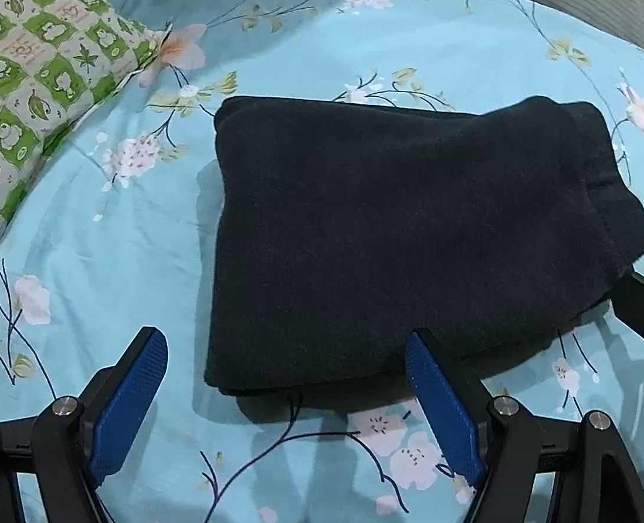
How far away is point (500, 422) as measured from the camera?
70mm

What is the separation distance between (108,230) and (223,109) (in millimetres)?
118

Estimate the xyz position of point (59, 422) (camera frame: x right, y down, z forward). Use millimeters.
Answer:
(-59, 39, 61)

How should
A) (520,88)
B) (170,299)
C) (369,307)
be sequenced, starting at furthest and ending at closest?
1. (520,88)
2. (170,299)
3. (369,307)

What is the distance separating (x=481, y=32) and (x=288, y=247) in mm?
343

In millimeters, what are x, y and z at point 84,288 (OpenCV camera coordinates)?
(-154, 21, 199)

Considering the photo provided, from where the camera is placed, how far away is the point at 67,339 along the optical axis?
0.180 metres

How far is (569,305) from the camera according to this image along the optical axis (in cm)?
15.1

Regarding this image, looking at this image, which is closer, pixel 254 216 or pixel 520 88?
pixel 254 216

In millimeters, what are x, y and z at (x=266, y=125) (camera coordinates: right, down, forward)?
(-30, -74, 186)

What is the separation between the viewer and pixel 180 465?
0.501 ft

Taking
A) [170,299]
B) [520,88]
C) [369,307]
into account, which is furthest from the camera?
[520,88]

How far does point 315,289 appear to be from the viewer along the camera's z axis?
15.3cm

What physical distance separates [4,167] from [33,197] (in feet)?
0.122

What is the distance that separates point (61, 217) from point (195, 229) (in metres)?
0.109

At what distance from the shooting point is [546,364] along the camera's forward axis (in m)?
0.182

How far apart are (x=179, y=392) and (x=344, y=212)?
0.129m

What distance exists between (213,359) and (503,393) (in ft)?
0.512

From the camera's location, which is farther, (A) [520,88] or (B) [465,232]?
(A) [520,88]

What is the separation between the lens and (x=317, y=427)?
0.558 ft

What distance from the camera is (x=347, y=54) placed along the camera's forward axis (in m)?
0.313

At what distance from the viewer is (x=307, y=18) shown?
0.334 metres
